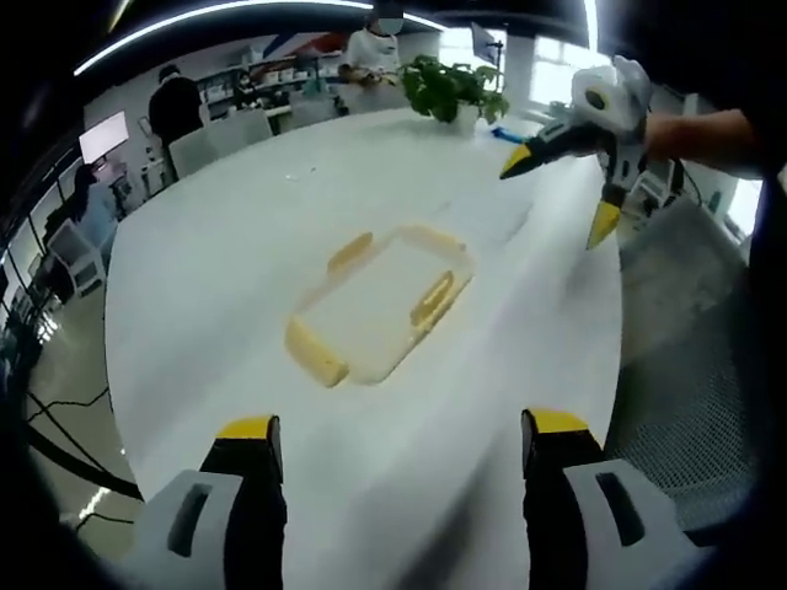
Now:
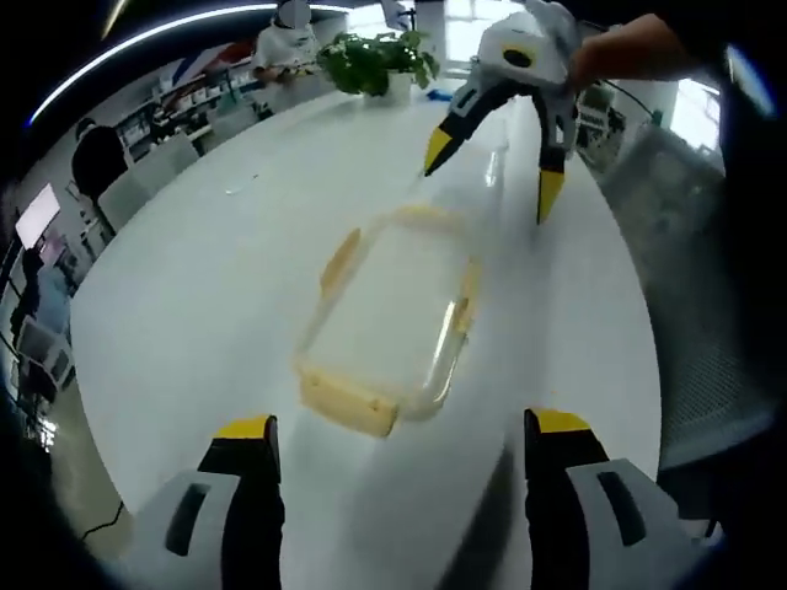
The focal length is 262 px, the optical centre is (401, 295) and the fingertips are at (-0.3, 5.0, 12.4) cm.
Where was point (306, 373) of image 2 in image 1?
[293, 324]
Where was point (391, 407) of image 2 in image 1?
[341, 364]
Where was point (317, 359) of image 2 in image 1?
[306, 319]
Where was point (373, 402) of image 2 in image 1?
[329, 357]
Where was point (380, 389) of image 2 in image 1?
[342, 352]
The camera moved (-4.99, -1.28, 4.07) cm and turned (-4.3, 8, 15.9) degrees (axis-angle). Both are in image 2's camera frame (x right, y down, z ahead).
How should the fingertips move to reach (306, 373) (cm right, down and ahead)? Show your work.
Match in image 1: (293, 324)
Lens distortion: small
Without the rotation = (293, 324) rotated by (4.3, -8, -15.9) degrees = (260, 341)
Disparity in x = 260 - 306 = -46 px
Pixels from centre = 260 - 401 = -141 px
Depth = (focal length * move right - pixels from centre * move ahead) / disparity = (262 * (-4.99) - (-141) * 4.07) / (-46) = (-1307.38 - (-573.87)) / (-46) = -733.51 / (-46) = 15.9 cm
Right of the camera ≈ -6.3 cm
Down from the camera ≈ 5.2 cm
Offset = (right, down, depth) - fingertips = (-6.3, 5.2, 15.9) - (-0.3, 5.0, 12.4) = (-6.0, 0.2, 3.5) cm
Would the fingertips close on that exact spot? no
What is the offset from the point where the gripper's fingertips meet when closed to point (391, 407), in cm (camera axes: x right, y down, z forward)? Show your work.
Match in image 1: (341, 364)
Lens distortion: small
Without the rotation = (341, 364) rotated by (4.3, -8, -15.9) degrees = (322, 365)
Disparity in x = 322 - 391 = -69 px
Pixels from centre = 322 - 401 = -79 px
Depth = (focal length * move right - pixels from centre * move ahead) / disparity = (262 * (-4.99) - (-79) * 4.07) / (-69) = (-1307.38 - (-321.53)) / (-69) = -985.85 / (-69) = 14.3 cm
Right of the camera ≈ -0.6 cm
Down from the camera ≈ 6.6 cm
Offset = (right, down, depth) - fingertips = (-0.6, 6.6, 14.3) - (-0.3, 5.0, 12.4) = (-0.3, 1.6, 1.9) cm
Would the fingertips close on that exact spot? no
